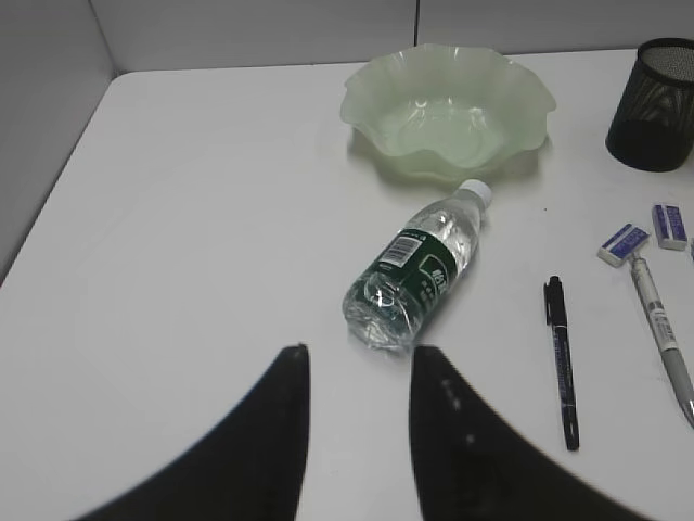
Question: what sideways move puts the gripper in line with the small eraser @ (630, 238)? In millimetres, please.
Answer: Probably 237 millimetres to the right.

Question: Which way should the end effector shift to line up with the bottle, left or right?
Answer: Pretty sure it's right.

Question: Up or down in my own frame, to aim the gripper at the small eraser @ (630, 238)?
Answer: You'd move down.

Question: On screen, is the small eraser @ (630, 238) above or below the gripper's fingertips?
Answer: In the picture, the small eraser @ (630, 238) is above the gripper's fingertips.

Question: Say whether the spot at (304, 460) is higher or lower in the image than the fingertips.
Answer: The spot at (304, 460) is lower in the image.

